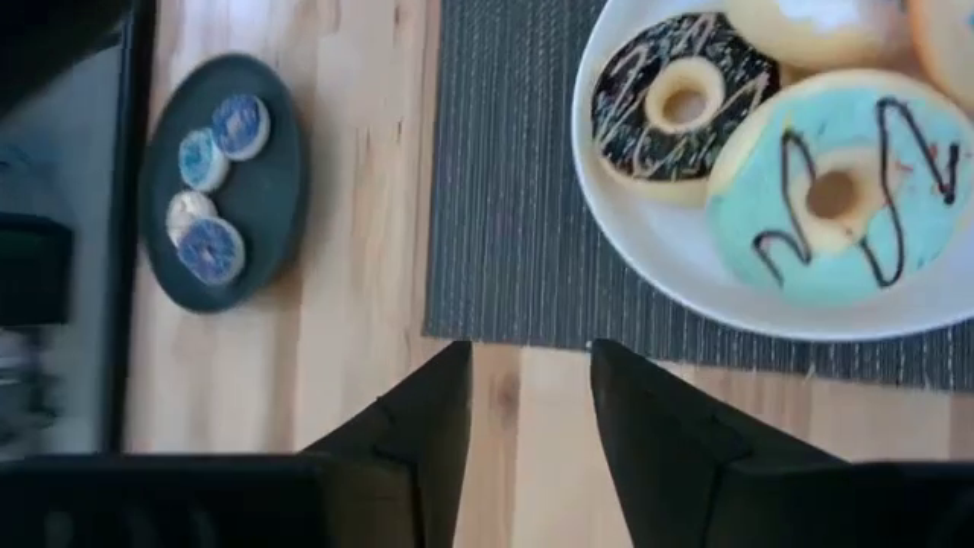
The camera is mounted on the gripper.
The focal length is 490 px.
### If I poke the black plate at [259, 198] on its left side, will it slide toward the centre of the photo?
yes

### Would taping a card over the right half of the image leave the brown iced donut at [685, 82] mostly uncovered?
no

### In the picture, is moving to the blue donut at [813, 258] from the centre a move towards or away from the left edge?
away from

